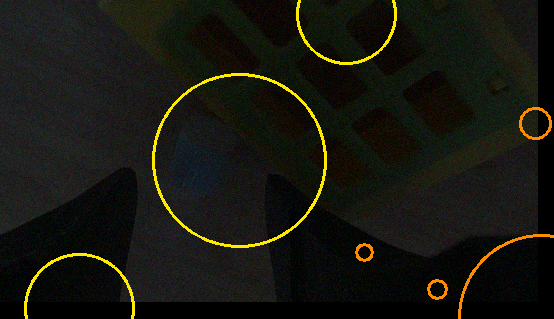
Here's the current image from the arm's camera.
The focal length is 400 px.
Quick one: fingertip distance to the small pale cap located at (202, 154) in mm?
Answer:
14 millimeters
